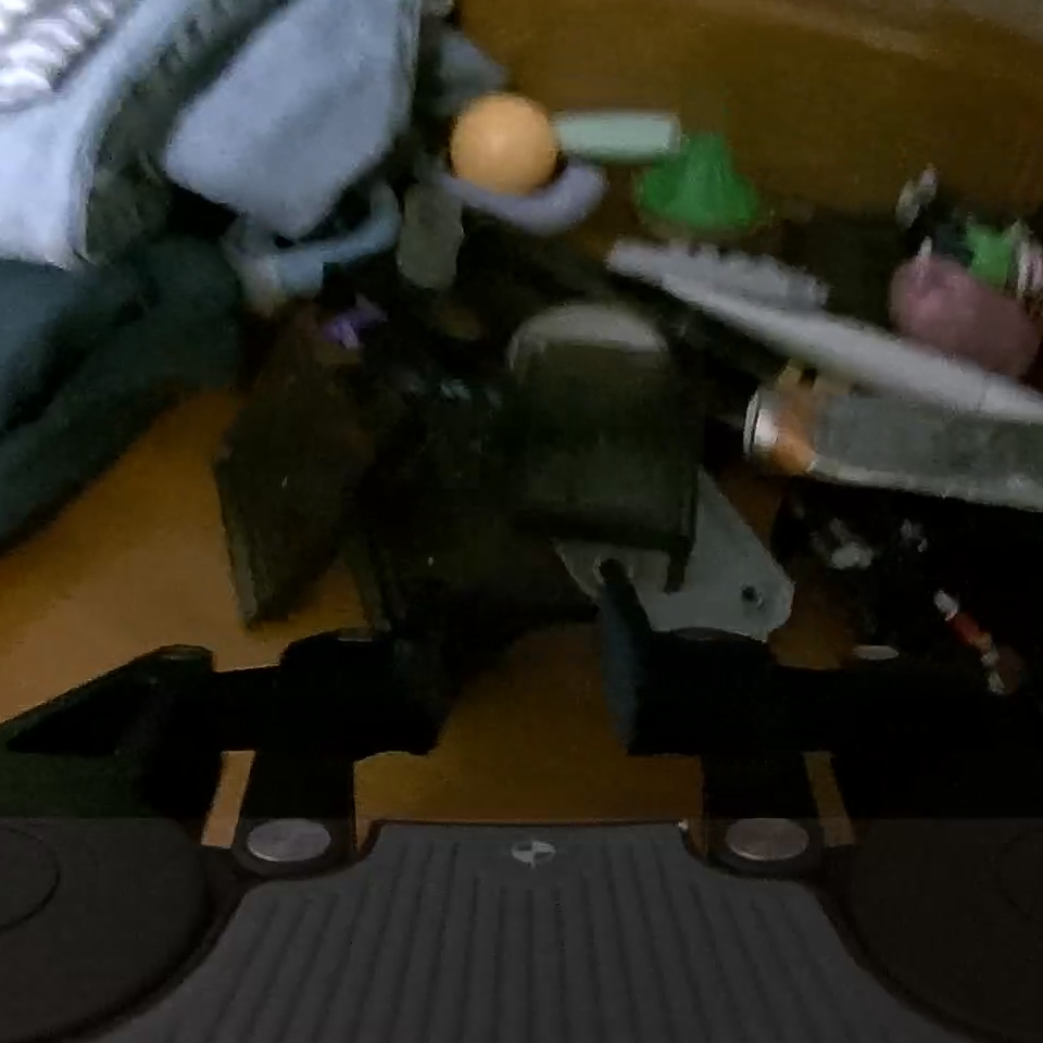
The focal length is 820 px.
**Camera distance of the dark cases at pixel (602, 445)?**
Looks like 20.0cm.

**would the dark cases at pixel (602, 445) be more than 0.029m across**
Yes

